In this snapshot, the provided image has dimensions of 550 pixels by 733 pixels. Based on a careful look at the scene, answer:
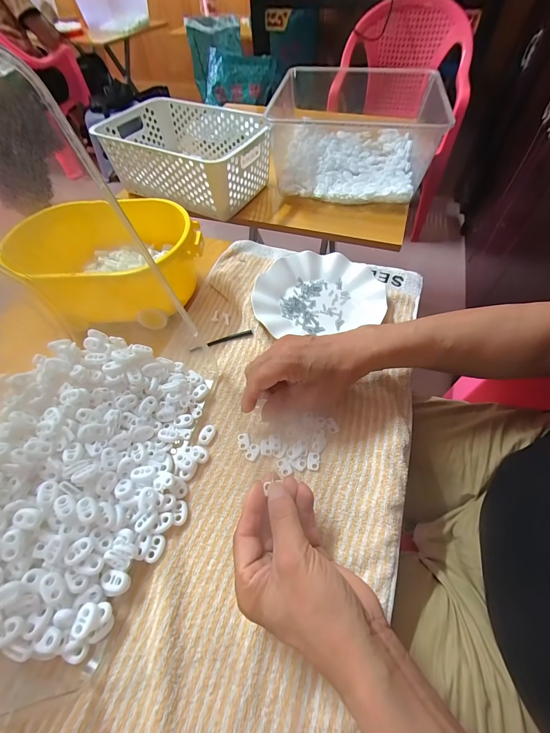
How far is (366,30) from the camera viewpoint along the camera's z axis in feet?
3.590

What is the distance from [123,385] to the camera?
334 millimetres

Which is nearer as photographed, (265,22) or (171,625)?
(171,625)

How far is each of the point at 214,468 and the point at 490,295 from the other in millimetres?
1289

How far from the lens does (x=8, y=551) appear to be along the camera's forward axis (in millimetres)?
238

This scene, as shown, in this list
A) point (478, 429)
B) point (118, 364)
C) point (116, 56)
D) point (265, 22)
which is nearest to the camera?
point (118, 364)

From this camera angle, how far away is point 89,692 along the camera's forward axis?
231 mm

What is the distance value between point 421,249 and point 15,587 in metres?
1.535

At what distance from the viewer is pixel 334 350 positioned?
29.6 cm

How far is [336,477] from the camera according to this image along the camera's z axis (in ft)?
1.031

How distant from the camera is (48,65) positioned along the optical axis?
1446 millimetres

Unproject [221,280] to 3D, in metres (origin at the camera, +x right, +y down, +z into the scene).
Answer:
(-0.084, -0.135, 0.479)

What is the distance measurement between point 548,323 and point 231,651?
41.1 cm

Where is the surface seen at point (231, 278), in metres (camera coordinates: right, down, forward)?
(-0.067, -0.137, 0.476)

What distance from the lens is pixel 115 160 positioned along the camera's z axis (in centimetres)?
58.7

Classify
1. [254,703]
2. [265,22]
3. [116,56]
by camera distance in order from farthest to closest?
[116,56] > [265,22] > [254,703]

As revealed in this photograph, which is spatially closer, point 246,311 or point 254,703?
point 254,703

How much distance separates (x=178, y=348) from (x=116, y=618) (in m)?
0.275

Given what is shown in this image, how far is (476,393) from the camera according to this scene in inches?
17.80

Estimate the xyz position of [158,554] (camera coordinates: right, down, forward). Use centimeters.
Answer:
(-10.5, 16.8, 27.4)

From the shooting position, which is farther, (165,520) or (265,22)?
(265,22)

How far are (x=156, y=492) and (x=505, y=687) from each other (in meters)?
0.335

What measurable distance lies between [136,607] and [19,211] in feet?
3.233
